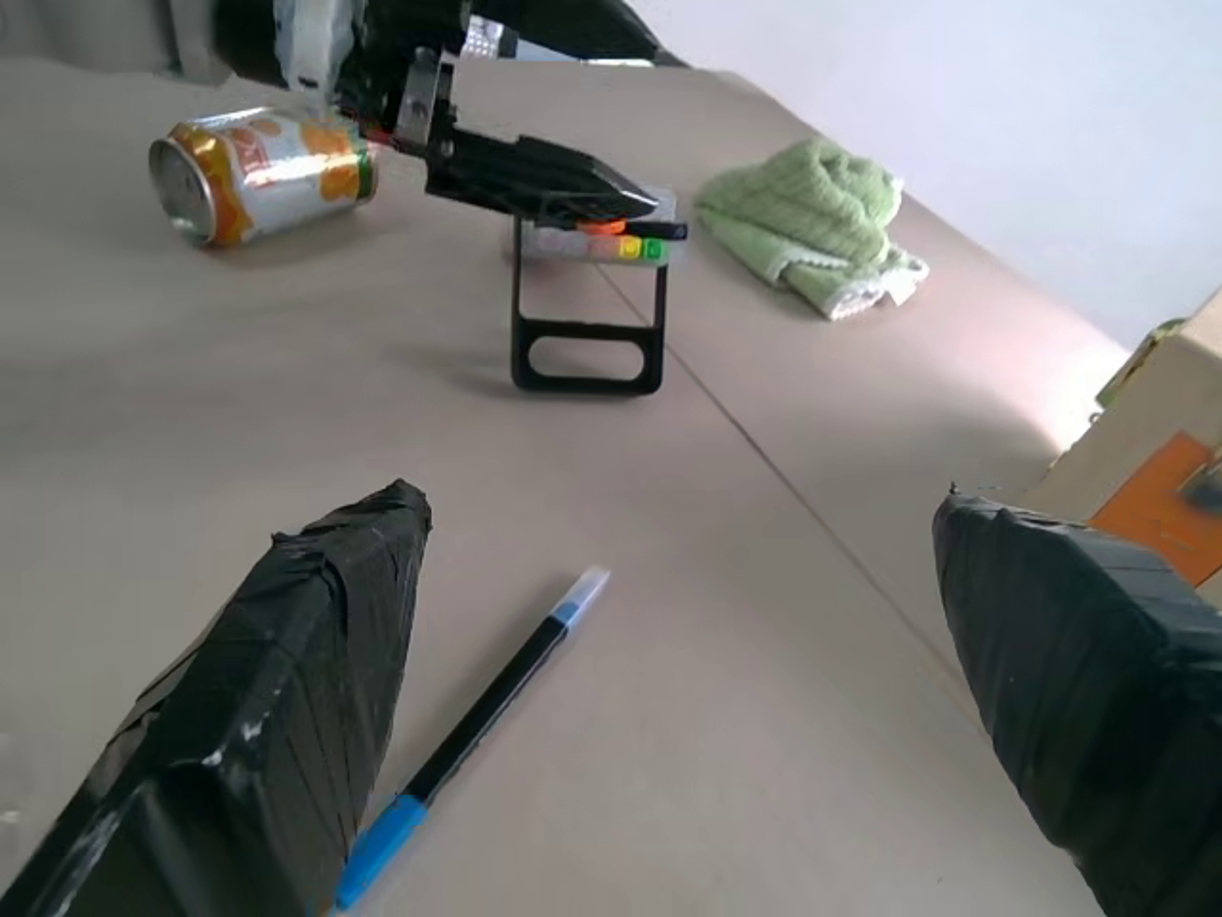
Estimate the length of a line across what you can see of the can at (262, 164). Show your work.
Actual span ≈ 6.3 cm
Endpoints: (248, 109), (279, 231)
Span in the image = √((279 − 248)² + (231 − 109)²) = 126 px
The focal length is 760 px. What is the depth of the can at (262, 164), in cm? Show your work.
Depth = focal length × actual span ÷ span in the image = 760 × 6.3 ÷ 126 = 38.0 cm
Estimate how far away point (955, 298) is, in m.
0.549
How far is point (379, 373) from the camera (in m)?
0.357
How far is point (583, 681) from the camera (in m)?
0.267
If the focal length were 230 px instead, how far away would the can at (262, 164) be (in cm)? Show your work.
Depth = focal length × actual span ÷ span in the image = 230 × 6.3 ÷ 126 = 11.5 cm
